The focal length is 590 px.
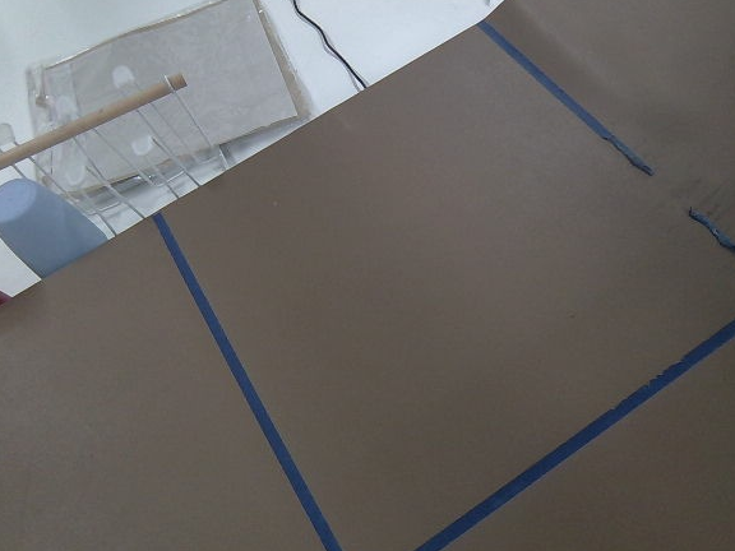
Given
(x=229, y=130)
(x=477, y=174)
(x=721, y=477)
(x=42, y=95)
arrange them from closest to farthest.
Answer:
(x=721, y=477), (x=477, y=174), (x=229, y=130), (x=42, y=95)

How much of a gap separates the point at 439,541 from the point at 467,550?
0.021m

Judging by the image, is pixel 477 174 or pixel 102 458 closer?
pixel 102 458

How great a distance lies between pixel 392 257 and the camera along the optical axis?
54.1 centimetres

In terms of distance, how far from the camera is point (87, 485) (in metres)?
0.499

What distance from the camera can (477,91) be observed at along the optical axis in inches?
23.84

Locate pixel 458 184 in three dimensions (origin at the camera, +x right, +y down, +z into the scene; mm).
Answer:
(87, -87, 562)

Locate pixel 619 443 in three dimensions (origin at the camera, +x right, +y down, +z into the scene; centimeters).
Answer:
(19.0, 12.6, 44.2)

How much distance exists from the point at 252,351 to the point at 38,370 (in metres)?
0.203

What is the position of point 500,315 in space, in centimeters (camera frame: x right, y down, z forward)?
(11.3, 3.4, 50.0)

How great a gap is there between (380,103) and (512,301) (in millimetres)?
257

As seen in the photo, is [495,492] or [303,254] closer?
[495,492]

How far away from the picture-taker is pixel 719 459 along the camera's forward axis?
426 millimetres

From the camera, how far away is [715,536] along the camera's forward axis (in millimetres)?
406

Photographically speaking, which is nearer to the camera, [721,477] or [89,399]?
[721,477]

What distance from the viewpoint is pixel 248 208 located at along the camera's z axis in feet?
1.936

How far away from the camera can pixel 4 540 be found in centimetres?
49.0

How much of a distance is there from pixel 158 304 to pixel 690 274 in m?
0.471

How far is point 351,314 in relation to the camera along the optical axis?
20.64 inches

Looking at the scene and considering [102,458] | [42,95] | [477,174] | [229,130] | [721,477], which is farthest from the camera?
[42,95]

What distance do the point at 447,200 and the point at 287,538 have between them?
1.049 feet

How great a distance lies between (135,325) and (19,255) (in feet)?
0.515

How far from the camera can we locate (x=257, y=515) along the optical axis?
465mm
